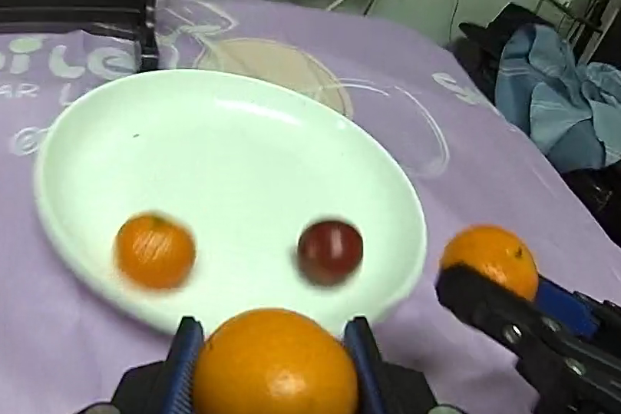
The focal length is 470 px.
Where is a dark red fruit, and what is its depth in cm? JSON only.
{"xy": [330, 251], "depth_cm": 25.4}
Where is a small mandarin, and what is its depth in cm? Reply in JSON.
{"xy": [155, 251], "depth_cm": 22.3}
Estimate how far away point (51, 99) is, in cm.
32.8
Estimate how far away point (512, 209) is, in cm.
39.3
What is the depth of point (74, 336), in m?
0.212
